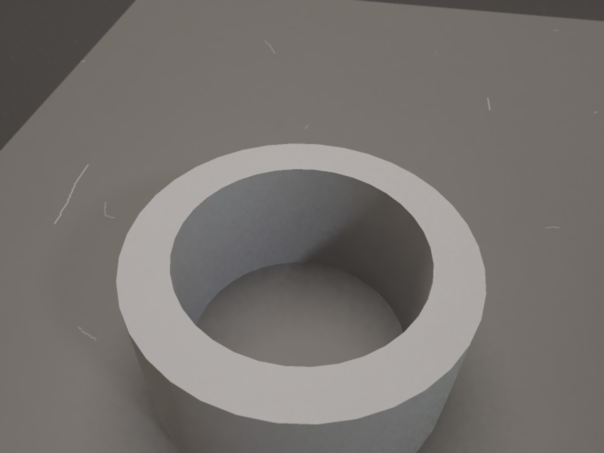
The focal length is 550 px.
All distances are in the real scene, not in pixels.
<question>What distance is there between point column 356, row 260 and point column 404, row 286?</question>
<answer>Roughly 1.0 inches.</answer>
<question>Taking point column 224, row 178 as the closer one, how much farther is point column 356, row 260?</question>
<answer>Roughly 1.1 inches.</answer>
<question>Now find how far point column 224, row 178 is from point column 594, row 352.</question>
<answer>Roughly 5.6 inches.</answer>
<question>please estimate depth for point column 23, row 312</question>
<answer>Roughly 7.9 inches.</answer>
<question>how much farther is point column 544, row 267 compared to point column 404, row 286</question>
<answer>Roughly 1.3 inches.</answer>
